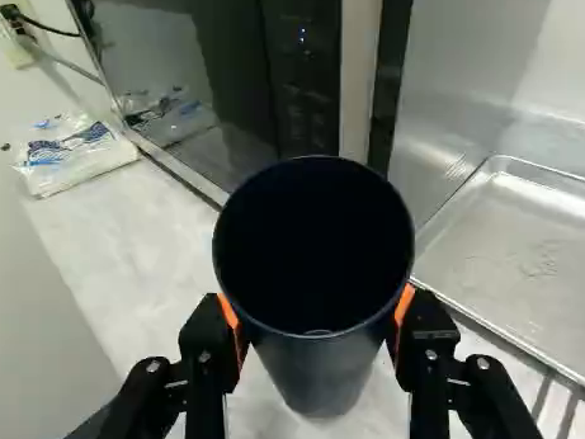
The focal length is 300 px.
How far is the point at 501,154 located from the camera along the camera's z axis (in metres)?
0.469

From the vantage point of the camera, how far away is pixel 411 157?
9.15 inches

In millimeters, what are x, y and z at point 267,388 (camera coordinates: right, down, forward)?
(-22, 147, 261)

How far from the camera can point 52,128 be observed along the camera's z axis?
573mm

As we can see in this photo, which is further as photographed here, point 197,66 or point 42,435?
point 42,435

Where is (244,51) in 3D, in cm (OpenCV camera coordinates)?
(-3.4, -12.0, 22.0)

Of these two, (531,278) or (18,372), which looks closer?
(531,278)

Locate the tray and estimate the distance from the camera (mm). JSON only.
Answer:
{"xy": [538, 269], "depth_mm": 318}

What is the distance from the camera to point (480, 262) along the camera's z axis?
0.337 metres

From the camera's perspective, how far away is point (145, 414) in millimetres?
106

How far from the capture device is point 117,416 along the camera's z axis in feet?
0.335

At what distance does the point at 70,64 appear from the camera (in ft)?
1.898

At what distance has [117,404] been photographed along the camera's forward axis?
0.353 ft

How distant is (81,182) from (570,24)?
0.753 metres

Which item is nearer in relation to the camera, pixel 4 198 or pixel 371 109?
pixel 371 109

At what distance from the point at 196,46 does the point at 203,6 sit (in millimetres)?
39

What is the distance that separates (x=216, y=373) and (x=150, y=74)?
350mm

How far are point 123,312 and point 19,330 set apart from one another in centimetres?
66.1
